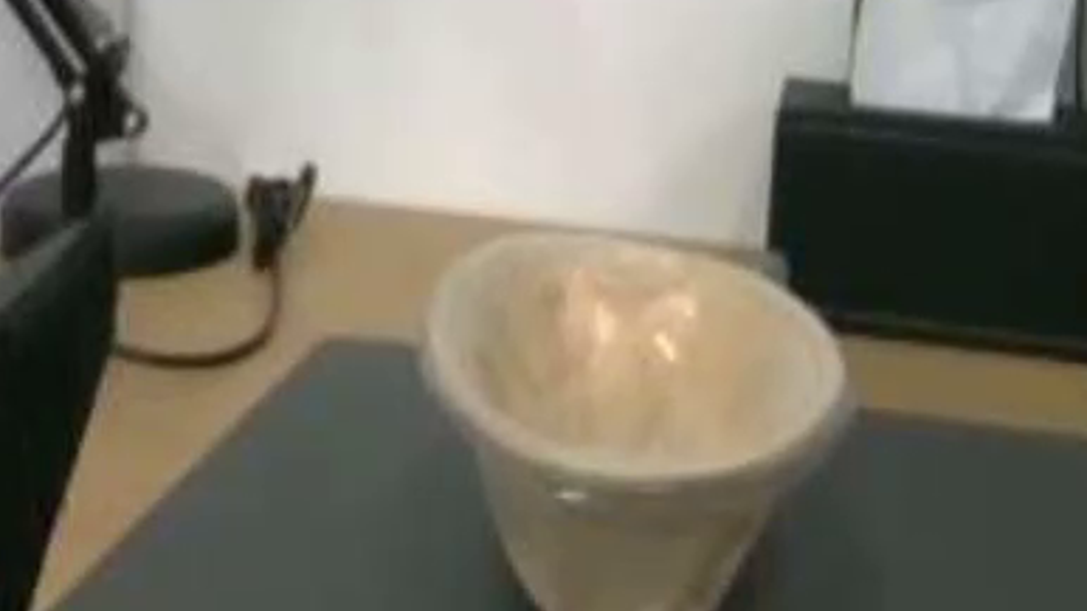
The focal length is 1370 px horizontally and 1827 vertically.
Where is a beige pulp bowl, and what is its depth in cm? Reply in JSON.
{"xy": [643, 398], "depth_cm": 56.3}
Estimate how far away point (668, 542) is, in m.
0.432
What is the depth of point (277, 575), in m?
0.510
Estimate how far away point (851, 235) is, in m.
0.763
